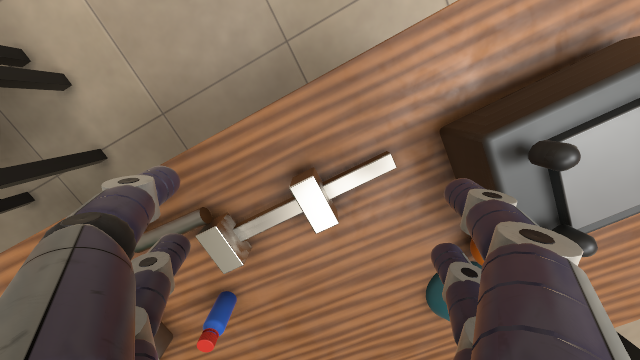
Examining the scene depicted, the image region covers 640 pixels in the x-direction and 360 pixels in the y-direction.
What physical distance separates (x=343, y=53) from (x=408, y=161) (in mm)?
770

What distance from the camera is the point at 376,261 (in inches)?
15.32

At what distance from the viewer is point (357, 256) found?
386 mm

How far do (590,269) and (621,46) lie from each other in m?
0.342

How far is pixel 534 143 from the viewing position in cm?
23.3

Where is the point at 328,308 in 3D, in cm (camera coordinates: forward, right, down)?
(41.7, 1.5, 22.4)

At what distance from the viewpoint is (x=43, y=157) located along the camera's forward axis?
1063 millimetres

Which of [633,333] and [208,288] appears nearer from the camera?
[208,288]

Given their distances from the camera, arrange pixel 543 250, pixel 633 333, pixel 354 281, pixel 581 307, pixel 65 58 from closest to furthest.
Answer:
pixel 581 307, pixel 543 250, pixel 354 281, pixel 65 58, pixel 633 333

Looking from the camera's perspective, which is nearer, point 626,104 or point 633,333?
point 626,104

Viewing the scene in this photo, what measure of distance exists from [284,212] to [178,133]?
92.6 cm

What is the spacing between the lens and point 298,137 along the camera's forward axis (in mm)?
329

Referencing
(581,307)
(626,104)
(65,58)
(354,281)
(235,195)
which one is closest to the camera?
(581,307)

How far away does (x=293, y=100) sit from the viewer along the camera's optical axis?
0.314 metres

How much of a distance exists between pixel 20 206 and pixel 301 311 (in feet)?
4.882

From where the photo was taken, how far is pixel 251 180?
0.347m

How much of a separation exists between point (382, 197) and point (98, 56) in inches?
48.97

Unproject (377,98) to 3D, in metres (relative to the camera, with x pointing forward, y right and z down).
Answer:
(0.314, 0.076, -0.107)

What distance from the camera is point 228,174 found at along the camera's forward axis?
1.128 feet

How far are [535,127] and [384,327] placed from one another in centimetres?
38.6

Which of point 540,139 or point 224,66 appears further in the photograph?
point 224,66

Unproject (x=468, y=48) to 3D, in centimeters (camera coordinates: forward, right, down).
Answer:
(29.7, 18.5, -16.4)

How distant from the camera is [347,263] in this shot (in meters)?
0.390
